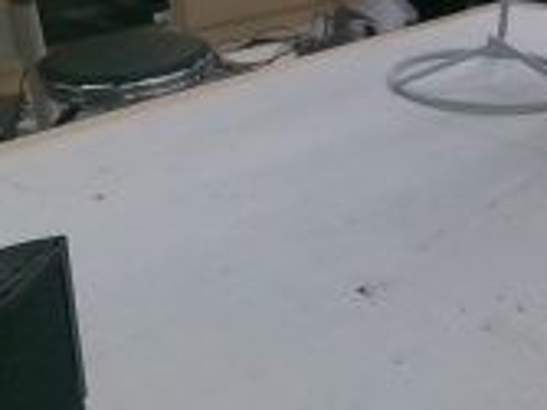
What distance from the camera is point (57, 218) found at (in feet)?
1.14

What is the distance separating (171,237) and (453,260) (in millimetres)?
124

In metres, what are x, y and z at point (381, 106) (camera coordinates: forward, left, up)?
(0.463, -0.072, 0.064)

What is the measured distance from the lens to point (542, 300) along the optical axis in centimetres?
25.9

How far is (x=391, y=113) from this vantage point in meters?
0.45

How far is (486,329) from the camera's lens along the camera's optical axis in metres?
0.24

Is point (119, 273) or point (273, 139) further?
point (273, 139)

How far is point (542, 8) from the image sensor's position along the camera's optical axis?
2.254ft

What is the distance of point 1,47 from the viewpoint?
78.44 inches

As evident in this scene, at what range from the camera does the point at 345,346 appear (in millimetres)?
245

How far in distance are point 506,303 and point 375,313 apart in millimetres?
50

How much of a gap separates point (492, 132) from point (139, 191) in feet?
0.67

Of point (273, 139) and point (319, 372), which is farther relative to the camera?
point (273, 139)

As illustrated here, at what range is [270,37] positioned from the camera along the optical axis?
10.381ft

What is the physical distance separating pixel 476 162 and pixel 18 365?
328 mm

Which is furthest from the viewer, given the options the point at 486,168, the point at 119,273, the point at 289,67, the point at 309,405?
the point at 289,67

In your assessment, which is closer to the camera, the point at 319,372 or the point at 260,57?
the point at 319,372

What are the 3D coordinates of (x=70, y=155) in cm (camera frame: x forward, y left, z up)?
(41.7, 11.3, 2.7)

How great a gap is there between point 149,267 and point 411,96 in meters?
0.24

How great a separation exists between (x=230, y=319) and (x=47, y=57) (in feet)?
3.99

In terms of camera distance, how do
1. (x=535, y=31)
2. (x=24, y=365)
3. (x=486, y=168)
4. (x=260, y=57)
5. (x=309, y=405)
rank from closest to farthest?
(x=24, y=365), (x=309, y=405), (x=486, y=168), (x=535, y=31), (x=260, y=57)

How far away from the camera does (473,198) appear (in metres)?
0.34

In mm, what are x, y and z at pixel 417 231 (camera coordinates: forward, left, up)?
(313, -65, -12)
